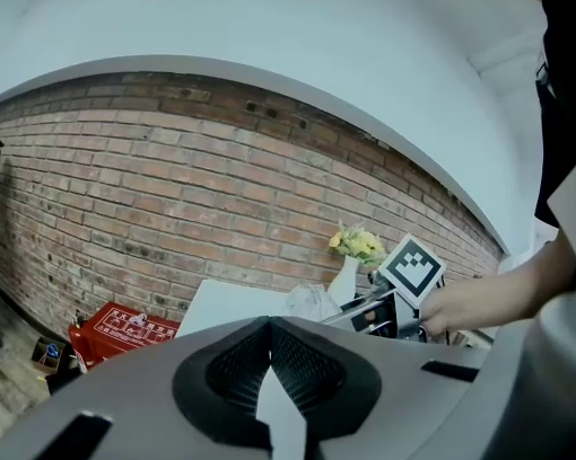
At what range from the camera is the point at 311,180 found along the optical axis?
1.973ft

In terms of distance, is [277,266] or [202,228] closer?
[202,228]

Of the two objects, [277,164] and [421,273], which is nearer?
[421,273]

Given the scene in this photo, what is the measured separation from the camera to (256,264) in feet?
1.917

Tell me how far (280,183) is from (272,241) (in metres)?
0.205

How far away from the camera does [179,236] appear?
50.1 centimetres

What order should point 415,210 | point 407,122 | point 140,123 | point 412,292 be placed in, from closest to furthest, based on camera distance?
point 412,292 → point 140,123 → point 407,122 → point 415,210

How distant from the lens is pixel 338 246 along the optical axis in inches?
24.14

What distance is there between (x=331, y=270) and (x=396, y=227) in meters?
0.380

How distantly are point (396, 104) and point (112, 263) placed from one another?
3.970 feet

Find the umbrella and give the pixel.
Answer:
(310, 299)

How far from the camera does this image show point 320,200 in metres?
0.619

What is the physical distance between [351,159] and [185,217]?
2.117 ft

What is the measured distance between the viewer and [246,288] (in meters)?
0.573

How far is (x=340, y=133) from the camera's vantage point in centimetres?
60.9

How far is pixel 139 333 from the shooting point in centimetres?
38.8

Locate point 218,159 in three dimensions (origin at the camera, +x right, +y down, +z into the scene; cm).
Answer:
(-22.3, -23.5, 50.8)

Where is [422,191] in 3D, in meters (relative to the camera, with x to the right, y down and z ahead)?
(0.694, -0.200, 0.764)
